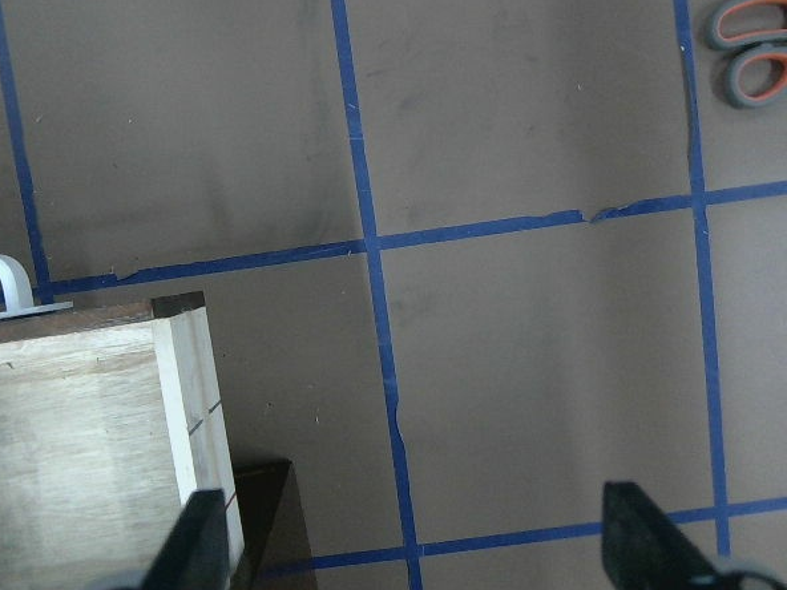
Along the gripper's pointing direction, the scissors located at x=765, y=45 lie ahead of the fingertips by 29 cm.
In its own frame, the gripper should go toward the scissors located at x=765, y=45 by 26 cm to the right and 19 cm up.
